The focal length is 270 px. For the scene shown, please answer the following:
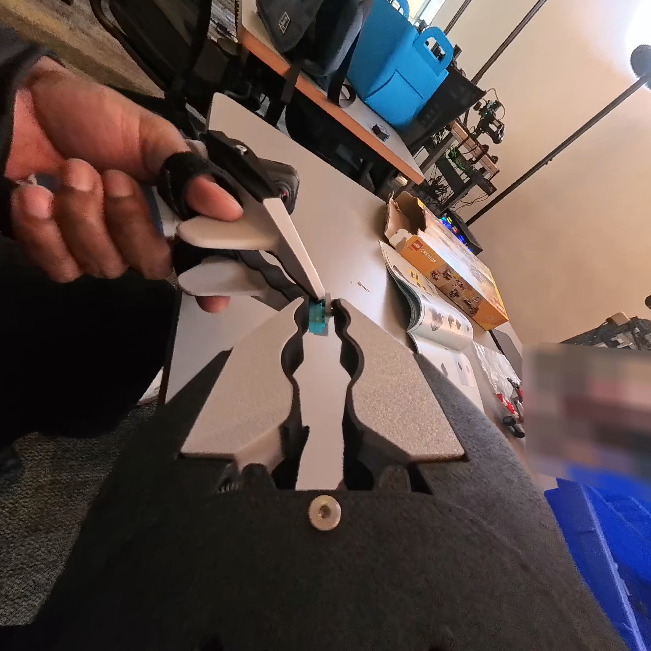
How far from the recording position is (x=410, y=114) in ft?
4.042

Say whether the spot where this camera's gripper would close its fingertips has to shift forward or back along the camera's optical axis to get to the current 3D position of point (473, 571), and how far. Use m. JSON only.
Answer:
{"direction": "back", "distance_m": 0.109}

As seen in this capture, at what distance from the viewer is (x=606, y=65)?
2.331m

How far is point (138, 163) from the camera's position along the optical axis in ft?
0.496

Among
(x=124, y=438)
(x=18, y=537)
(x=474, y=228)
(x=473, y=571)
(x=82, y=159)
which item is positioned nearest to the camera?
(x=473, y=571)

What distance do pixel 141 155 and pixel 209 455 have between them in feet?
0.548

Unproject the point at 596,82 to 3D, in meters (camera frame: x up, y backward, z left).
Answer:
(2.105, -2.363, -2.348)

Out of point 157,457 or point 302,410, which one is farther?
point 302,410

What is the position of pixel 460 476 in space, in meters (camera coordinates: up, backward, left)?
(-0.034, -0.061, -0.030)

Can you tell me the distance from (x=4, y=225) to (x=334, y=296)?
0.249 meters

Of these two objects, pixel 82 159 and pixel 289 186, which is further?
pixel 289 186

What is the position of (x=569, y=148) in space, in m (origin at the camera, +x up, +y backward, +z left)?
(1.604, -2.469, -2.205)

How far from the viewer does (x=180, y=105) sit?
1.107 m

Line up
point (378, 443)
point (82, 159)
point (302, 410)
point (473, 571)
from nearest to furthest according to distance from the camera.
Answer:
point (473, 571)
point (378, 443)
point (82, 159)
point (302, 410)

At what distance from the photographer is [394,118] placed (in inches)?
48.40

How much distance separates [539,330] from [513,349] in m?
2.323

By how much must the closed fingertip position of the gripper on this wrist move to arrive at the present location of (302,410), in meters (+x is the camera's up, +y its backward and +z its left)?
(-0.081, -0.060, 0.016)

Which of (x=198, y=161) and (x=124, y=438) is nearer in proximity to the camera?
(x=198, y=161)

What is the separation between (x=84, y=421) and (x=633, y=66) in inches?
139.88

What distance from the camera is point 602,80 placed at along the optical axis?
2340 mm

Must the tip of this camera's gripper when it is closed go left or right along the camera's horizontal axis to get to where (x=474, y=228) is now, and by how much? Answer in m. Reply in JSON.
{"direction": "right", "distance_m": 1.656}

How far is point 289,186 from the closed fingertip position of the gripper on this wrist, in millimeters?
149

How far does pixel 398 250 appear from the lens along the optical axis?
0.491 m

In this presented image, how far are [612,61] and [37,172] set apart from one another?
3.986m

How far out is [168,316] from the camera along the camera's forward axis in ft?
1.129

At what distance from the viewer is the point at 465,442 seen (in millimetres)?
68

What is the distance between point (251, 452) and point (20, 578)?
88.4cm
